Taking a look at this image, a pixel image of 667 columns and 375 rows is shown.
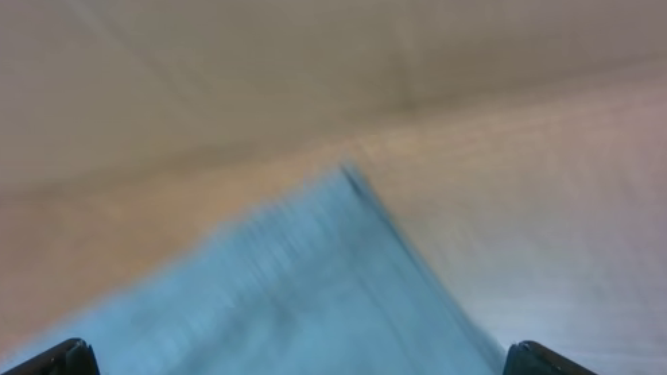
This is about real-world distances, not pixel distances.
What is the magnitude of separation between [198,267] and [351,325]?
11.5cm

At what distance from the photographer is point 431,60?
25.1 cm

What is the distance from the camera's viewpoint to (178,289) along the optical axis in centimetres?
28.5

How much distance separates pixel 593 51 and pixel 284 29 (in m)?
0.17

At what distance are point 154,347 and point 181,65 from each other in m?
0.18

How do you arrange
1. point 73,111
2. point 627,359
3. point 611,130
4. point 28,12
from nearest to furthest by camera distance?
point 627,359, point 28,12, point 611,130, point 73,111

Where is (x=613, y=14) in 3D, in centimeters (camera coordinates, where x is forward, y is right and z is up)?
(22.6, 13.6, 8.4)

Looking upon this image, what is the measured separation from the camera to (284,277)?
10.40 inches

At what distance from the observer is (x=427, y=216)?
0.840 feet

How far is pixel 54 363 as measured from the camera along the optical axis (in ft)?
0.25

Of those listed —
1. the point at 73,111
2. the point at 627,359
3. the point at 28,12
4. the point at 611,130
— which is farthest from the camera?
the point at 73,111

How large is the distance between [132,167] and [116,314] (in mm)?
119

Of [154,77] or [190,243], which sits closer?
[154,77]

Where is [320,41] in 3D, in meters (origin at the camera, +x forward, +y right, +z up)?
(0.239, -0.008, 0.079)

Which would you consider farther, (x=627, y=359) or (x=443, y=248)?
(x=443, y=248)

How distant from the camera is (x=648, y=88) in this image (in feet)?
0.84

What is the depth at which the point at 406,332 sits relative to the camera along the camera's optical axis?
0.23m

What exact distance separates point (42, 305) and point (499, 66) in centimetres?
36.0

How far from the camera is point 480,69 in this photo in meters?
0.26

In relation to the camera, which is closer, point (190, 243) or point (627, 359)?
point (627, 359)

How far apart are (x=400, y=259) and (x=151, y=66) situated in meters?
0.18

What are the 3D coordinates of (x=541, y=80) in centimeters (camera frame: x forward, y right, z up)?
(26.4, 11.9, 6.2)

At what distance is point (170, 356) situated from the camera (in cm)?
25.9
